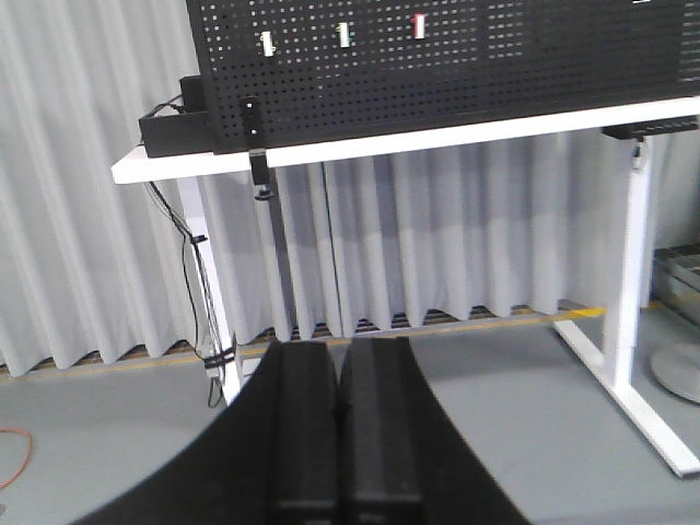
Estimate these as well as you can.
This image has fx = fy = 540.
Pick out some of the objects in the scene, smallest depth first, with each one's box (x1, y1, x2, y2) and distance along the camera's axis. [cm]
black pegboard: [187, 0, 700, 153], 90.9 cm
white curtain: [0, 0, 700, 375], 175.4 cm

